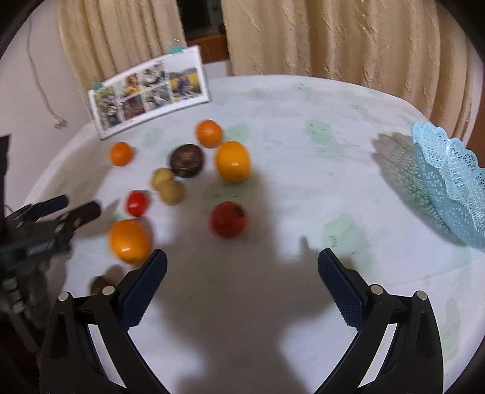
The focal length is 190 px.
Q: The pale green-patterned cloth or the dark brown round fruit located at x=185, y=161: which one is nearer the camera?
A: the dark brown round fruit
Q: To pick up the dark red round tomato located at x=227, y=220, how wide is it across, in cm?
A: 3 cm
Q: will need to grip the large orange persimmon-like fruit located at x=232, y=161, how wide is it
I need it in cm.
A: 3 cm
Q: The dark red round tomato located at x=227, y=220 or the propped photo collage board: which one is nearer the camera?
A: the dark red round tomato
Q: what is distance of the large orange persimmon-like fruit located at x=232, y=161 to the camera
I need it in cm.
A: 17 cm
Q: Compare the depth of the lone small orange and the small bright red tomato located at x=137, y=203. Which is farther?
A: the lone small orange
